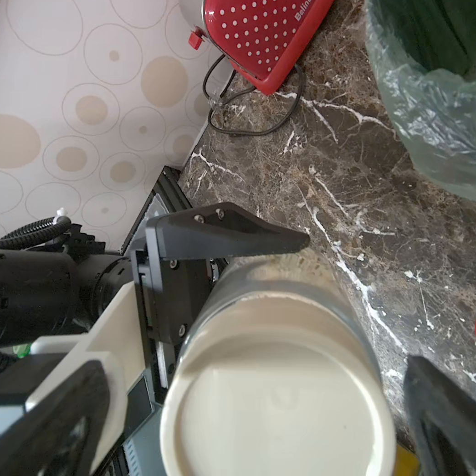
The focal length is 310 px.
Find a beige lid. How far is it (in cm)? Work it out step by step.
Position in the image: (275, 402)
Opposite edges: (171, 384), (380, 384)
Apparent size = 380 - 171 = 209 px
Real size ≈ 6.7 cm
Distance = focal length × real size / apparent size = 310 × 6.7 / 209 = 9.9 cm
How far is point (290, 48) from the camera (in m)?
0.520
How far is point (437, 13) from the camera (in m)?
0.251
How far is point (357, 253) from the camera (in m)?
0.428
